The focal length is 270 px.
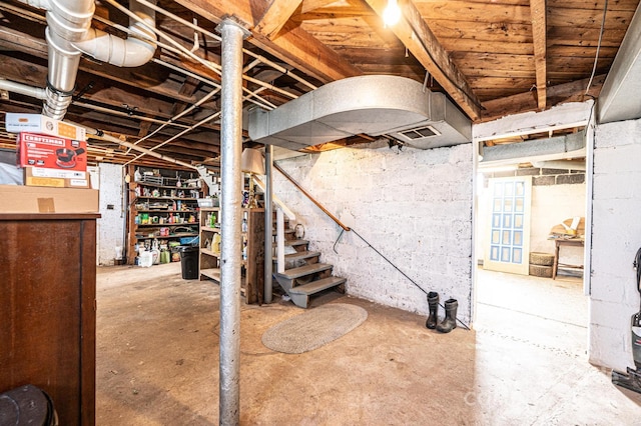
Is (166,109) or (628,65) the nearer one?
(628,65)

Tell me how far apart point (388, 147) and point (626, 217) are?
2.34 meters

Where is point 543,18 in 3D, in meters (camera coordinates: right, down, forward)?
(1.11, -0.97, 1.37)

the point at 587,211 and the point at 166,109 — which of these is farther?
the point at 166,109

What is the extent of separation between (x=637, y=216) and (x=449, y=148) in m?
1.62

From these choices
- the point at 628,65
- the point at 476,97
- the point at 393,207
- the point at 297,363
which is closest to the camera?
the point at 628,65

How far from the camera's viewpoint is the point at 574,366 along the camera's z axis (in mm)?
2299

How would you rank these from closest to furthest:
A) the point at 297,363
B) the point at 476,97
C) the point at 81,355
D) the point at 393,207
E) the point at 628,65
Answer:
the point at 81,355 < the point at 628,65 < the point at 297,363 < the point at 476,97 < the point at 393,207

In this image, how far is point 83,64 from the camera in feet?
6.84

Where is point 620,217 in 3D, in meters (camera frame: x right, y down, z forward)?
(2.46, 0.04, 2.25)

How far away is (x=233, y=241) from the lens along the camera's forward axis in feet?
4.98

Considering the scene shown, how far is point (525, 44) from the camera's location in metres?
1.89

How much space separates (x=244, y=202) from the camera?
452 cm

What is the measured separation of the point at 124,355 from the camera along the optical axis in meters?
2.38

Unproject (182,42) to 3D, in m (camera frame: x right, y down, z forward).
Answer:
(-0.97, -1.20, 1.93)

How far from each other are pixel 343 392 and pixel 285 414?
1.40ft

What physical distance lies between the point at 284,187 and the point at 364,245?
1.95 meters

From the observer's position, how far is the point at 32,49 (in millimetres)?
1857

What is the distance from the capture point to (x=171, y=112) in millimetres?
3152

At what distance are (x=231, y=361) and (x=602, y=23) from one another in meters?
2.80

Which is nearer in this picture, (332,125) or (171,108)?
(332,125)

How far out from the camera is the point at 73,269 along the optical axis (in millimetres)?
1197

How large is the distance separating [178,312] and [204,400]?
180 cm
